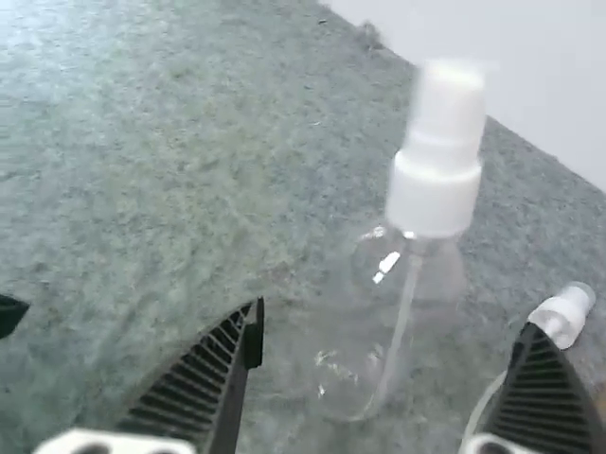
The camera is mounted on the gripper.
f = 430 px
What's the distance from my viewpoint to the spot at (29, 402) in centimetres? 17 cm
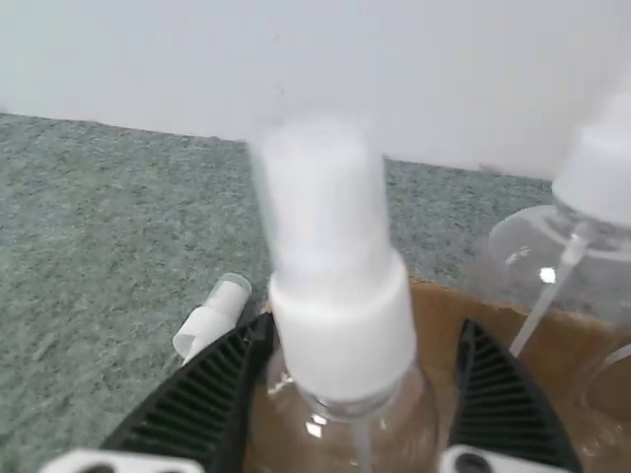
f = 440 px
What's the distance from my viewpoint to the spot at (545, 33) in centimetres? 23 cm
